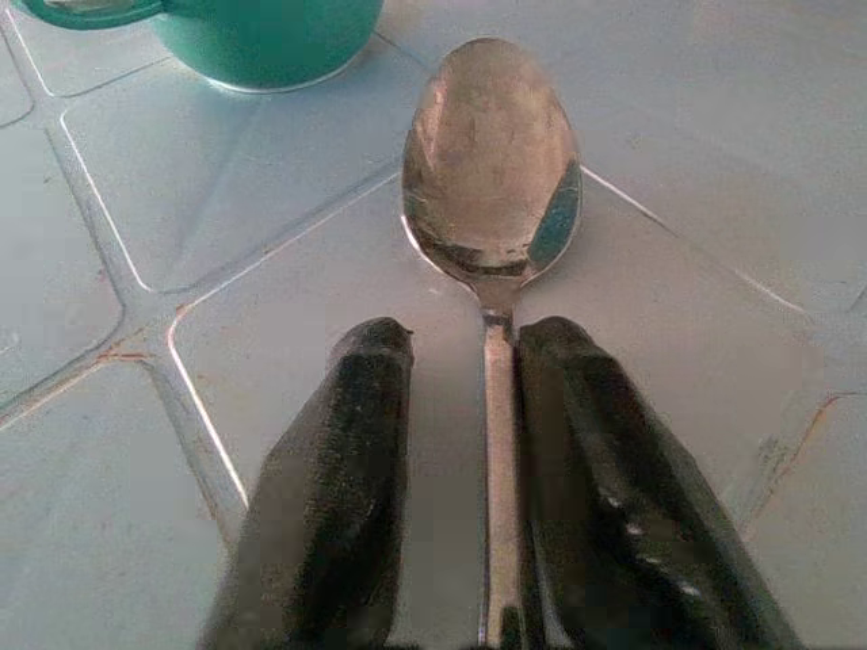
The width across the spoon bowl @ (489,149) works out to 0.041 metres.
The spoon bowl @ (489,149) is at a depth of 0.127 metres.
